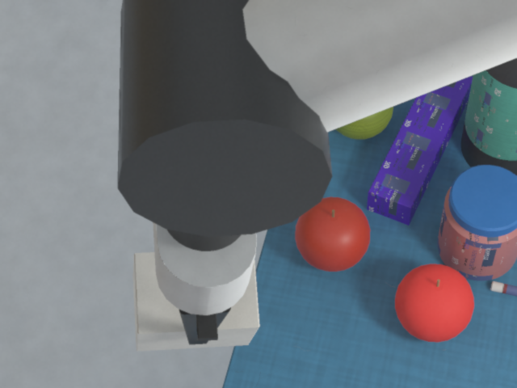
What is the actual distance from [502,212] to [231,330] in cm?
37.5

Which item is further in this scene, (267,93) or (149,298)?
(149,298)

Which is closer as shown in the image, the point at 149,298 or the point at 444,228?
the point at 149,298

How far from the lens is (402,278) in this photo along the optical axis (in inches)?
45.72

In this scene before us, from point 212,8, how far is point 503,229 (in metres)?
0.595

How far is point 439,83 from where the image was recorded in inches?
21.34

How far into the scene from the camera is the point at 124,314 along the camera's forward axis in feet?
5.986

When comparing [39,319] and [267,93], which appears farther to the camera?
[39,319]

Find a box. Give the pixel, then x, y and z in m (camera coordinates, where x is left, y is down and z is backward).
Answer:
(418,151), at (-0.162, -0.043, -1.199)

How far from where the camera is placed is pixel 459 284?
3.561ft

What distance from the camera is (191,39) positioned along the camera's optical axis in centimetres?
53.8

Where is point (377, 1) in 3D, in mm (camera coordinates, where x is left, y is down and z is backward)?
(-52, -84, -518)

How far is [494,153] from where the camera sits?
1.181 metres

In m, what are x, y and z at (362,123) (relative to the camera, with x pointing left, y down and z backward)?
(-0.106, -0.072, -1.206)

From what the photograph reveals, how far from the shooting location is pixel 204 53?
1.750 ft

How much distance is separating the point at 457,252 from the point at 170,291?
472mm

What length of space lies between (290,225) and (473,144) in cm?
20.3

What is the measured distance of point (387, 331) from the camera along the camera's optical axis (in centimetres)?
113.1
